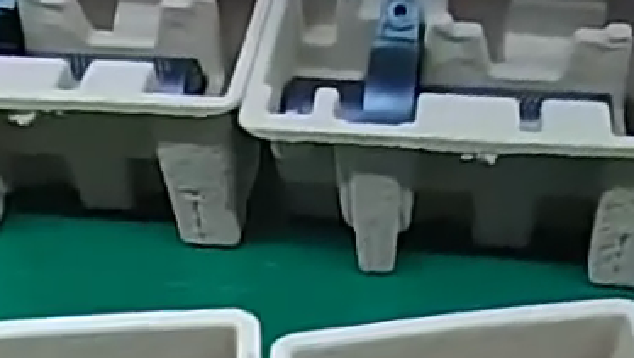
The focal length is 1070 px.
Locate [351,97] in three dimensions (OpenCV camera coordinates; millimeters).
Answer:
(17, -40, 533)

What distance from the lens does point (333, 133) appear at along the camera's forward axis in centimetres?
50.1

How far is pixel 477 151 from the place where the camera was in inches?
19.44

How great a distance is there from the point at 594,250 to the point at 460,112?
0.110 metres

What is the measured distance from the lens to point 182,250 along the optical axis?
600mm

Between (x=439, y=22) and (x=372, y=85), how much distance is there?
0.064 meters

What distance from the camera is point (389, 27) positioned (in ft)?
1.926

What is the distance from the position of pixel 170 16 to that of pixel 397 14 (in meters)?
0.124

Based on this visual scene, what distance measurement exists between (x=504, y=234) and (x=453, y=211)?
34 mm

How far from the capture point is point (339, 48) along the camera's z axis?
0.610 metres

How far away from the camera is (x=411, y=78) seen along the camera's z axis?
21.29 inches

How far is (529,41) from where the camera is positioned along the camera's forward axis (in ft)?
1.952

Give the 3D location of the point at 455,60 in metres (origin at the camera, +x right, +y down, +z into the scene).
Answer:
(0.076, -0.065, 0.587)

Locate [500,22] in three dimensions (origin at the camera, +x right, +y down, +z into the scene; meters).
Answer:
(0.104, -0.088, 0.602)

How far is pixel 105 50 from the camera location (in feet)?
2.032

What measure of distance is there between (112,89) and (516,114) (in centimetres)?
19.5

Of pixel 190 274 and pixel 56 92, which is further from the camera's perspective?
pixel 190 274

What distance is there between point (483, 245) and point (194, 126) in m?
0.173

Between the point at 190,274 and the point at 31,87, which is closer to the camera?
the point at 31,87

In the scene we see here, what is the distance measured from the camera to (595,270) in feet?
1.829
